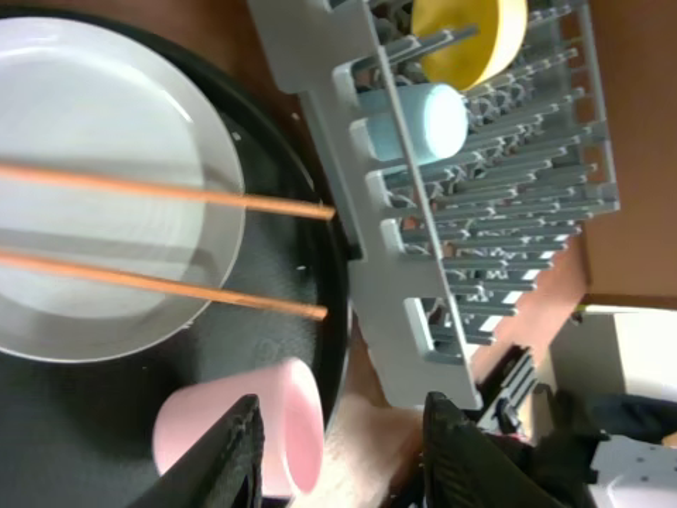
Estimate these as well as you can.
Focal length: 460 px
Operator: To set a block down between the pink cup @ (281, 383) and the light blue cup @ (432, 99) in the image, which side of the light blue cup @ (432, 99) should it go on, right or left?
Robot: left
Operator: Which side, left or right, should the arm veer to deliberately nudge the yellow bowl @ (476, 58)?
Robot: right
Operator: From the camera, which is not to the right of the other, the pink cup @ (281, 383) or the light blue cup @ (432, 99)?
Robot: the pink cup
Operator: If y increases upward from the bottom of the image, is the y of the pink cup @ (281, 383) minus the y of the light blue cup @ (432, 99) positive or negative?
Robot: negative
